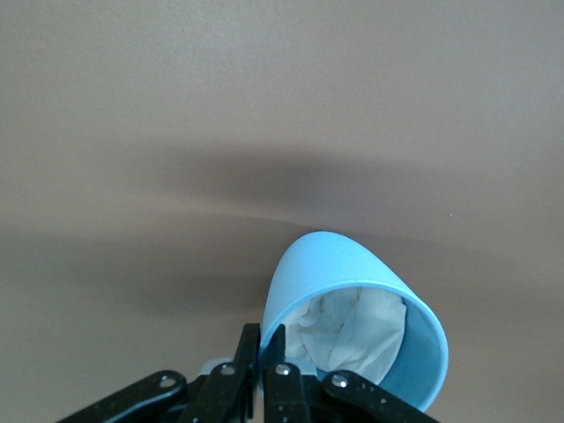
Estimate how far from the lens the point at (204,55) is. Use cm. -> 20.0
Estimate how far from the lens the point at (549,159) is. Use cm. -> 24.0
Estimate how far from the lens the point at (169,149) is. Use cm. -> 21.6
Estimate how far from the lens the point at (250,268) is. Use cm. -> 24.8
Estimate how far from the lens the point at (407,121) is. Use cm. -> 22.3
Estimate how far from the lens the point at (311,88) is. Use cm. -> 21.1
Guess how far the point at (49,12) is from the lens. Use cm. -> 18.7
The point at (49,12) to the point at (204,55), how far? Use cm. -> 8.5
